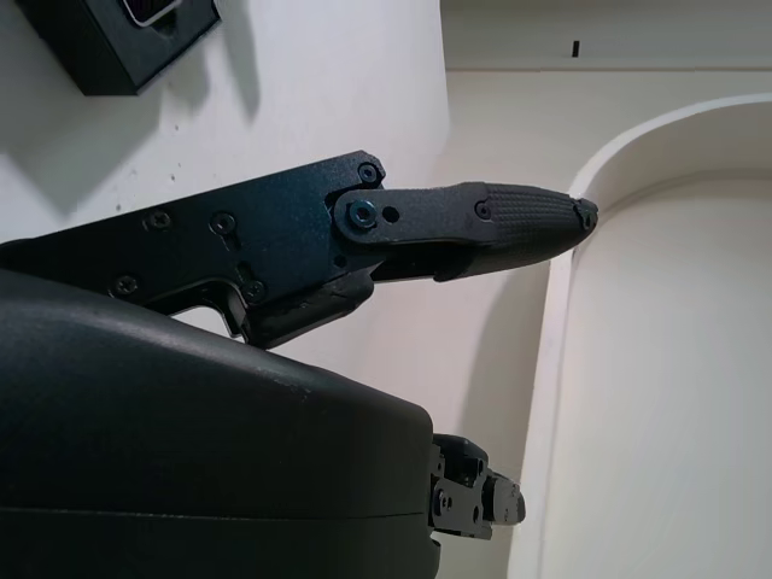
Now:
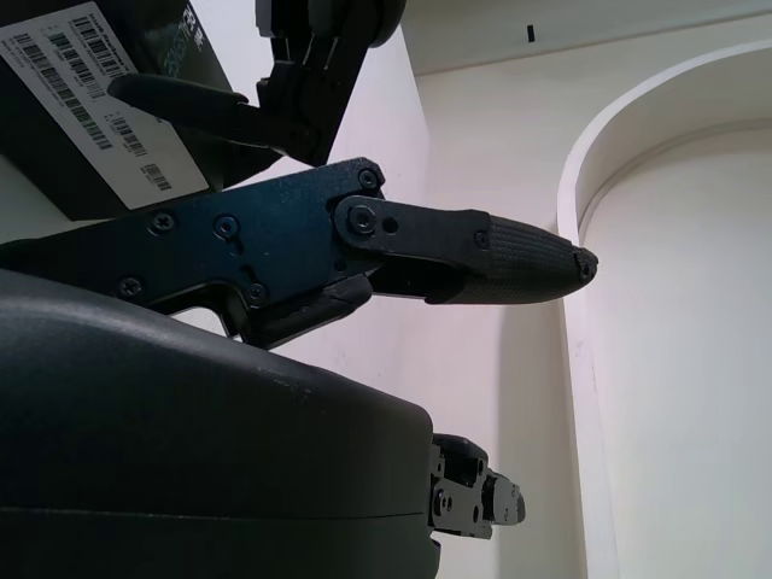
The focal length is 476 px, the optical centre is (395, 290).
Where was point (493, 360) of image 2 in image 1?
[471, 350]
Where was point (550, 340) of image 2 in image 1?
[529, 342]
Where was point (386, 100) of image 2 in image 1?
[410, 77]
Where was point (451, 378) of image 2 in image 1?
[427, 360]
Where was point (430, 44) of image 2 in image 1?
[474, 40]
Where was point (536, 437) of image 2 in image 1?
[496, 429]
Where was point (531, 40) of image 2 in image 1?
[574, 55]
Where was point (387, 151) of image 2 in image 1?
[402, 125]
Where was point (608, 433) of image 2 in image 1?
[564, 437]
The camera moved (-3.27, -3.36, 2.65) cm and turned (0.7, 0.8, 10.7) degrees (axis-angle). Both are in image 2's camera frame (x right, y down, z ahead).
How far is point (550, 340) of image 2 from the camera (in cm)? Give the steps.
Match in image 1: (529, 342)
Lens distortion: small
Without the rotation = (529, 342) rotated by (-0.7, -0.8, -10.7) degrees = (530, 323)
Disparity in x = 530 - 550 = -20 px
Pixels from centre = 530 - 395 = 135 px
Depth = (focal length × move right - pixels from centre × move ahead) / disparity = (476 × (-3.27) - 135 × 2.65) / (-20) = (-1556.52 - 357.75) / (-20) = -1914.27 / (-20) = 95.7 cm
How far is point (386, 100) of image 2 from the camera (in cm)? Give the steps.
Match in image 1: (410, 77)
Lens distortion: small
Without the rotation = (410, 77) rotated by (-0.7, -0.8, -10.7) degrees = (364, 85)
Disparity in x = 364 - 386 = -22 px
Pixels from centre = 364 - 395 = -31 px
Depth = (focal length × move right - pixels from centre × move ahead) / disparity = (476 × (-3.27) - (-31) × 2.65) / (-22) = (-1556.52 - (-82.15)) / (-22) = -1474.37 / (-22) = 67.0 cm
